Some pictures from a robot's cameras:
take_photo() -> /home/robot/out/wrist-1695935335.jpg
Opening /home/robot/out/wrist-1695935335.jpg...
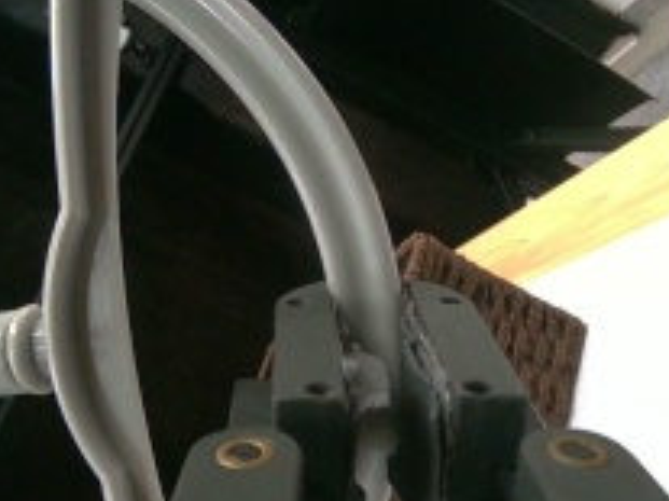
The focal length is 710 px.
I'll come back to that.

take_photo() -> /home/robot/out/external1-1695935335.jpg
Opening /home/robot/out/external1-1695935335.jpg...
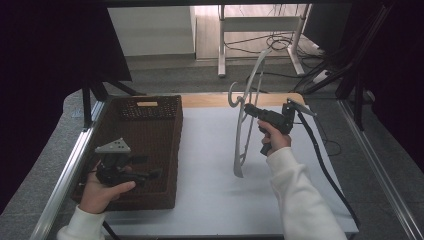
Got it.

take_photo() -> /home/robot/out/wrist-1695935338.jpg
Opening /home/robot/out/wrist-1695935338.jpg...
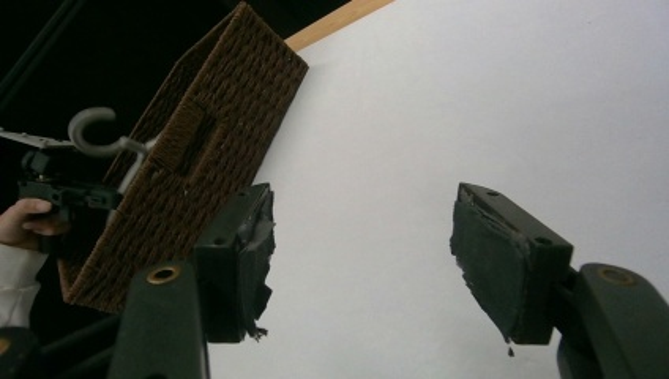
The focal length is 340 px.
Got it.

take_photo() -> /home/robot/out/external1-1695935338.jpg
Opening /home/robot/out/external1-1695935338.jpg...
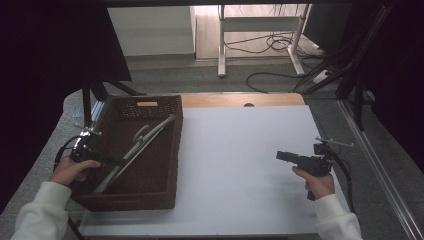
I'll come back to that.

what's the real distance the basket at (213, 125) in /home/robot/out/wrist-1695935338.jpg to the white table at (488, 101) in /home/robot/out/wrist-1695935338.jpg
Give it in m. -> Somewhere around 0.30 meters.
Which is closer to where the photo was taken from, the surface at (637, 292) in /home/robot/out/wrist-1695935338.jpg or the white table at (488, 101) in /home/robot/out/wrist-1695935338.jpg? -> It looks like the surface at (637, 292) in /home/robot/out/wrist-1695935338.jpg is nearer.
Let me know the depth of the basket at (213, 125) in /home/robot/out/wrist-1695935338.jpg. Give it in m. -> About 0.40 meters.
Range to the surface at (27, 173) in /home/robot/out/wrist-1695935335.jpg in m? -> It's 1.27 meters away.
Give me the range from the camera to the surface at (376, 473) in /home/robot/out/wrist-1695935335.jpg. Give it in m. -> Roughly 0.09 meters.
